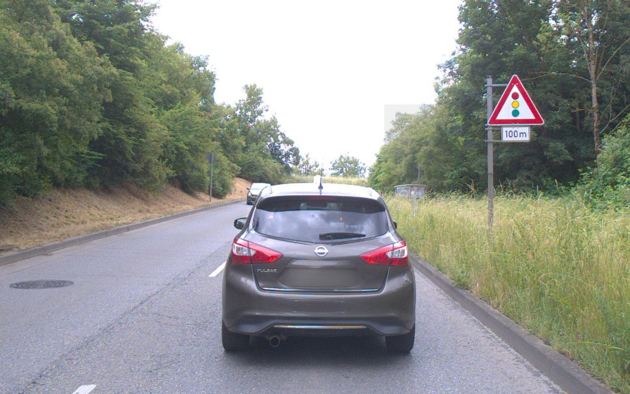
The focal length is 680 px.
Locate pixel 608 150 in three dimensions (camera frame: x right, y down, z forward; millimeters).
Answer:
(9282, -1404, 21341)

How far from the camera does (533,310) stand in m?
6.90

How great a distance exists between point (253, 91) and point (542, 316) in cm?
7356

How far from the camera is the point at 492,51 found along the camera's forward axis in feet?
97.1

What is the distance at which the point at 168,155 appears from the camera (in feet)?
110

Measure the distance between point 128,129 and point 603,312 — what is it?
27271 millimetres

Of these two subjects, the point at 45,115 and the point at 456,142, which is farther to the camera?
the point at 456,142

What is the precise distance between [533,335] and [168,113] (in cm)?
2895

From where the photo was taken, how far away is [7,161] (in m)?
14.6

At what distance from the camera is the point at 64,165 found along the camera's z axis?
22318 mm

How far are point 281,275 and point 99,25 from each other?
66.8 feet

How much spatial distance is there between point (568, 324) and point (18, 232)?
45.1ft

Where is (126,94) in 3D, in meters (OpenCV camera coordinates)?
(-6.79, -3.50, 24.85)

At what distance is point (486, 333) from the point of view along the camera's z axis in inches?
287

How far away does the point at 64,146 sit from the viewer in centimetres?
2087

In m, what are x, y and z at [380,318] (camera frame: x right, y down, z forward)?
(0.55, 0.97, 5.74)

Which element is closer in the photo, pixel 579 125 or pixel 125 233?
pixel 125 233

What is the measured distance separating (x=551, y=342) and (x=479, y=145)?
106 ft

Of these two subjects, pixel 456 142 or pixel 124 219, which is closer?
pixel 124 219

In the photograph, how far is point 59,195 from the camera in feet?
72.2

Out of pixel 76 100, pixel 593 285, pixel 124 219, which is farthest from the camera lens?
pixel 124 219

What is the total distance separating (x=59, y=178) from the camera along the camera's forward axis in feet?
71.7

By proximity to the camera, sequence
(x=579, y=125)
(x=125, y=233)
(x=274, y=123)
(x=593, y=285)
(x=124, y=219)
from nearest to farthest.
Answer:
1. (x=593, y=285)
2. (x=125, y=233)
3. (x=124, y=219)
4. (x=579, y=125)
5. (x=274, y=123)
